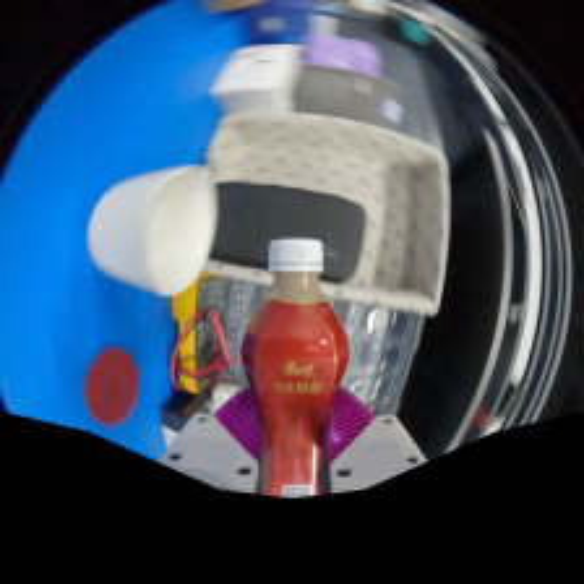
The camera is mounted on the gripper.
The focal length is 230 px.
1. Of pixel (178, 262) and the beige woven basket at (327, 162), which sits deeper in the scene?
The beige woven basket at (327, 162) is more distant.
2. Which of these is closer to the viewer: pixel (381, 402) or pixel (157, 251)?
Pixel (157, 251) sits closer.
3. How far does pixel (168, 426) lie from the point of view of this shot? Answer in cm.
24.9 cm, roughly.
4. In terms of distance to the camera, which is greater: pixel (454, 308) or pixel (410, 400)?
That's pixel (410, 400).
5. Quick one: depth of pixel (194, 248)? Answer in cm.
It's roughly 17.5 cm from the lens.
